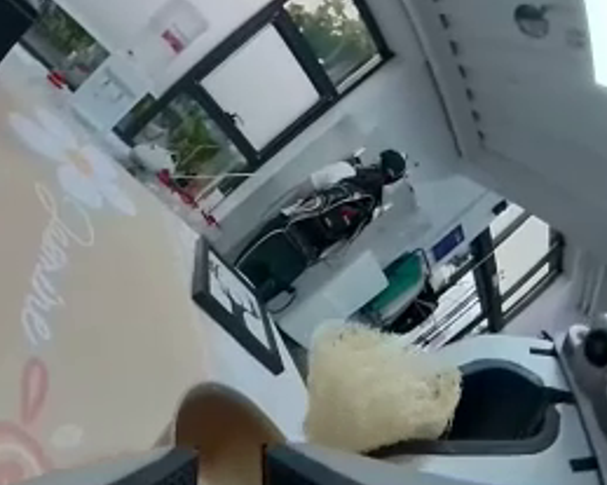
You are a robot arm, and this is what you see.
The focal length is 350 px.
As seen in the photo, which lies farther from the camera: point <481, 17> or point <514, 176>? -> point <514, 176>
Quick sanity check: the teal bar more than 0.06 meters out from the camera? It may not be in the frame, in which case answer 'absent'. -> absent
Locate the scrubber with one point. It may not be in the frame, in which case answer 'absent'. -> <378, 387>
